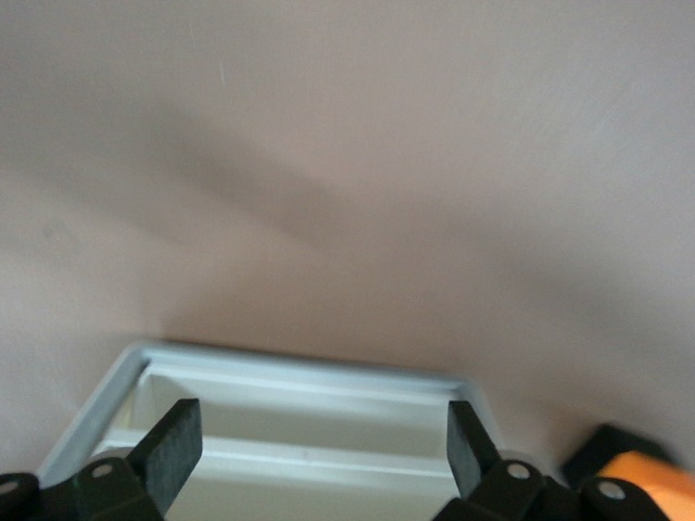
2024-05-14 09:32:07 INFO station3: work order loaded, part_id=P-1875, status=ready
Q1. If I'm looking through this camera, how far away is the white-rimmed drawer tray seen at x=304, y=418?
A1. 35.1 centimeters

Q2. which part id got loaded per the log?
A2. P-1875

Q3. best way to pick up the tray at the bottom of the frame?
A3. Grip it by its raised rim and keep it level as you lift.

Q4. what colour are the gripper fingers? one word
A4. Black

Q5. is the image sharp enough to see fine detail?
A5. Not really, it's soft and a bit blurry, with diffuse shadows across the surface.

